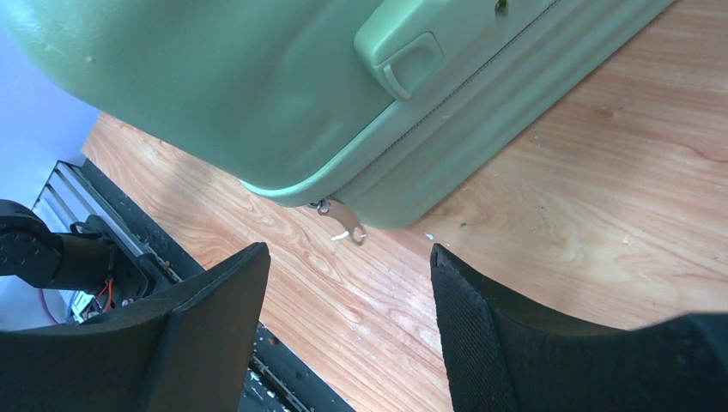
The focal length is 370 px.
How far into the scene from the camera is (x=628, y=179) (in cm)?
22.2

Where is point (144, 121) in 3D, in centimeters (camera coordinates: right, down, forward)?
(-6.3, -2.4, 10.6)

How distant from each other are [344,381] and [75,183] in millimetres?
574

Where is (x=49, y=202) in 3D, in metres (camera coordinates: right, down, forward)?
(-0.524, -0.002, 0.615)

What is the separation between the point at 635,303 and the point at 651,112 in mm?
117

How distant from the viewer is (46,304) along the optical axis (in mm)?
496

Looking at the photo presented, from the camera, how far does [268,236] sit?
0.353m

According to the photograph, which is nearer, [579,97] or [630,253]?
[630,253]

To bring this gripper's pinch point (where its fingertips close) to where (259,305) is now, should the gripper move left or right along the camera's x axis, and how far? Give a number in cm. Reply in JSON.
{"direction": "left", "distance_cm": 3.1}

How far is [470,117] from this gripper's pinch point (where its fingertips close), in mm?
103

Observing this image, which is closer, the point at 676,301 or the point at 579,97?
the point at 676,301

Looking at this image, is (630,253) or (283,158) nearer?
(283,158)

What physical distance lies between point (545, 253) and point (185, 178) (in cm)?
39.8

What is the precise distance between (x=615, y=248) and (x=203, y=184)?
1.292 ft

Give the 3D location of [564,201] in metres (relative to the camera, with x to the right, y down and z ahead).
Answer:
(0.131, -0.002, 0.236)

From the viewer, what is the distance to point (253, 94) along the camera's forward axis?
112 mm

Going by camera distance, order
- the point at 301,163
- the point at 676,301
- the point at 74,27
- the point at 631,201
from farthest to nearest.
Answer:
the point at 631,201 → the point at 676,301 → the point at 301,163 → the point at 74,27

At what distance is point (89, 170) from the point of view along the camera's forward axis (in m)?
0.591

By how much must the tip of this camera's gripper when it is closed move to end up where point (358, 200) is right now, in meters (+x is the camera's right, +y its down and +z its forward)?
(0.005, -0.022, 0.046)

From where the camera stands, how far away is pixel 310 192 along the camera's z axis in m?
0.157

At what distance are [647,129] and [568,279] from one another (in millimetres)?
104

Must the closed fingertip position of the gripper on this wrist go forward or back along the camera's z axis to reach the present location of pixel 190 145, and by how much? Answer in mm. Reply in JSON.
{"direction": "back", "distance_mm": 30}

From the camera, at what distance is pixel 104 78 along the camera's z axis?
0.092m

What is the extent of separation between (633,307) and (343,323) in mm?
189

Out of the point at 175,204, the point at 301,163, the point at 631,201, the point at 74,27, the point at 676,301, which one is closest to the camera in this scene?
the point at 74,27

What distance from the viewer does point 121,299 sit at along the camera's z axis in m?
0.427

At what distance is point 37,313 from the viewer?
49.5 cm
